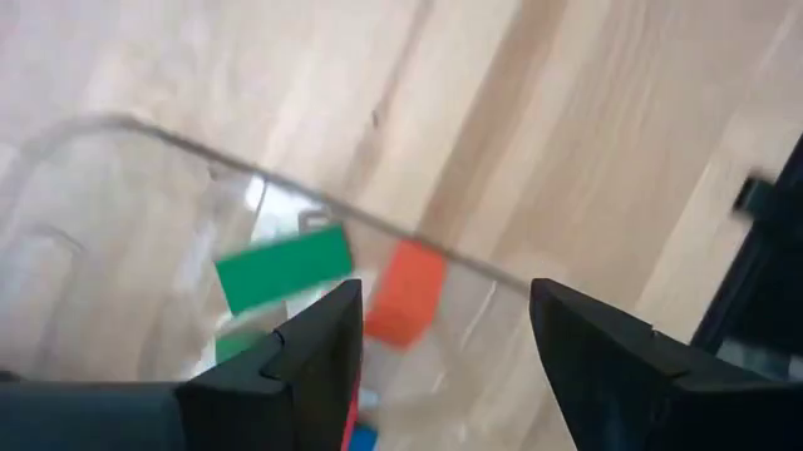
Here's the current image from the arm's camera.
To slide the green block at (285, 266) toward the red-orange block at (408, 291), which way should I push it, left or right, from the camera's view? -> right
To tow the red-orange block at (408, 291) farther from the green block at (285, 266), which way should the robot drag it, right or left? -> right
